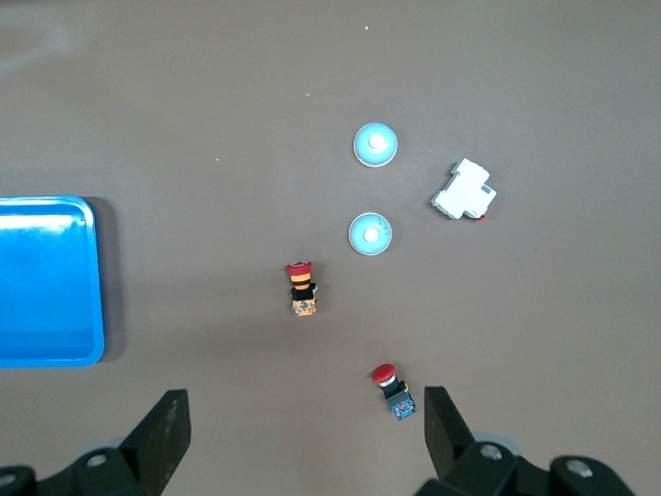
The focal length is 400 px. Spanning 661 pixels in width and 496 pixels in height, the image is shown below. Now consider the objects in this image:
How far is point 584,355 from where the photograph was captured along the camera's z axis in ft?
1.996

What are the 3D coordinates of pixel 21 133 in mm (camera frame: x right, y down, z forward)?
(-484, -180, 614)

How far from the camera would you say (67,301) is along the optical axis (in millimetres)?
635

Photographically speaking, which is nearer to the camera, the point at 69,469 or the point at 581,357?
the point at 69,469

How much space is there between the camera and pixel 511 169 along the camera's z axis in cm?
58.9

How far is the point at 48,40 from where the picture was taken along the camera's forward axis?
602mm

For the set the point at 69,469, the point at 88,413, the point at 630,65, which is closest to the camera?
the point at 69,469

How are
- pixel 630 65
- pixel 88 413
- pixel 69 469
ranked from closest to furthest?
1. pixel 69 469
2. pixel 630 65
3. pixel 88 413

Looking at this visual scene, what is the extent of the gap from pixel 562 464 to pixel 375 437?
0.590 m

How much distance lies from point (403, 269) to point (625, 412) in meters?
0.412

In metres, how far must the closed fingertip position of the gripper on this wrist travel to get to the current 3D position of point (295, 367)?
0.485

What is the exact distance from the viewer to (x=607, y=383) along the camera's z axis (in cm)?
61.1

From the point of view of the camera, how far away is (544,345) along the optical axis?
610mm

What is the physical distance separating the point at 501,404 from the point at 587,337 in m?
0.166

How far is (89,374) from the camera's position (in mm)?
646

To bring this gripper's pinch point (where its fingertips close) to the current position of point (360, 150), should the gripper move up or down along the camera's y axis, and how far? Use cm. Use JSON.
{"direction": "up", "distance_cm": 20.2}

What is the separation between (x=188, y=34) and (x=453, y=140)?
1.398 ft

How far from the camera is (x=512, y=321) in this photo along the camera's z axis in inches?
23.96

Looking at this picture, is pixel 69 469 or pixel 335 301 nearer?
pixel 69 469

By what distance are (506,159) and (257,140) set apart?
0.372 m

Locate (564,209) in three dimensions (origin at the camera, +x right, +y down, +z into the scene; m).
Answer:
(0.344, -0.060, 0.590)

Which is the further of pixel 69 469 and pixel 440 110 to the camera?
pixel 440 110

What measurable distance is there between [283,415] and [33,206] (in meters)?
0.503

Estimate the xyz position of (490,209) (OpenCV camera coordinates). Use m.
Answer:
(0.235, -0.060, 0.595)

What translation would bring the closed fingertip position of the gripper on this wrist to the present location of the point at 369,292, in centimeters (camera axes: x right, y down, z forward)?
(6.7, 0.7, 45.1)

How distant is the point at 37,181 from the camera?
0.620m

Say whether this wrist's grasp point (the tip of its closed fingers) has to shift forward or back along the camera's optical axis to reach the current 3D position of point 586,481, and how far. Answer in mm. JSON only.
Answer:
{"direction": "back", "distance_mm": 73}
